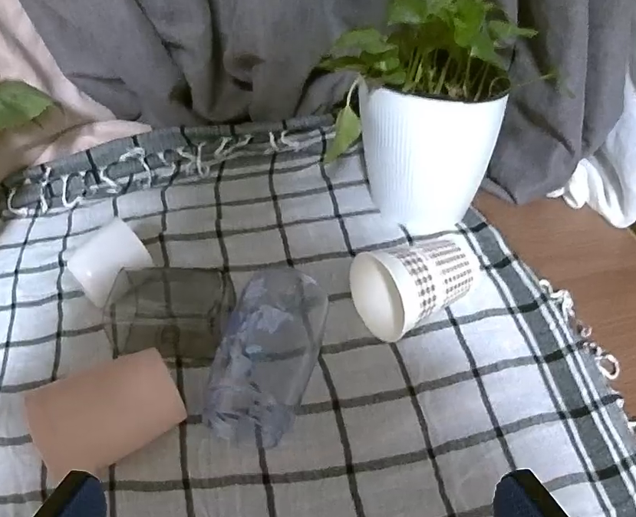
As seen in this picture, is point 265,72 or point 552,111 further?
point 265,72

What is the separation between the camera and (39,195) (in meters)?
0.536

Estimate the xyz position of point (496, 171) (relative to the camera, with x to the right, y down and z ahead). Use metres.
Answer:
(0.209, -0.108, 0.524)

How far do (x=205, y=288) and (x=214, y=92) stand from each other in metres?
0.290

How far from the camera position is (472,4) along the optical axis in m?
0.308

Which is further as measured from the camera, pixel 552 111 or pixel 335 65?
pixel 552 111

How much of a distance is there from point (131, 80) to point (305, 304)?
353 mm

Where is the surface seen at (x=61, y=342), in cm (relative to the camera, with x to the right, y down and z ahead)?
(-23.9, 7.1, 39.0)

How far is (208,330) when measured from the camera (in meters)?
0.349

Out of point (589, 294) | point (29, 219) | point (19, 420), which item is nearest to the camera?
point (19, 420)

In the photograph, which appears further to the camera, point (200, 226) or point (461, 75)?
point (200, 226)

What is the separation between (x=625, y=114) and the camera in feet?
1.459

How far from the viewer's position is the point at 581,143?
1.484ft

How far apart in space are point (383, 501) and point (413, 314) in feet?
0.451

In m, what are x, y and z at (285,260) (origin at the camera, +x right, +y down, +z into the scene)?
(-0.031, 0.002, 0.455)

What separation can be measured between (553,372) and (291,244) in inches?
10.76

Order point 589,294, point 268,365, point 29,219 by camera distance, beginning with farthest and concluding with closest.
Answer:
point 29,219, point 589,294, point 268,365

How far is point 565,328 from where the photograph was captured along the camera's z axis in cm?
37.9

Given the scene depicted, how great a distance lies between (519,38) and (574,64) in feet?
0.237

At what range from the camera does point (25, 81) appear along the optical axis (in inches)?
17.95

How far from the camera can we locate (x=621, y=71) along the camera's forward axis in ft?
1.302

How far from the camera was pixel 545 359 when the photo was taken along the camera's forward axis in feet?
1.194

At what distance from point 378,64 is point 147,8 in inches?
10.34
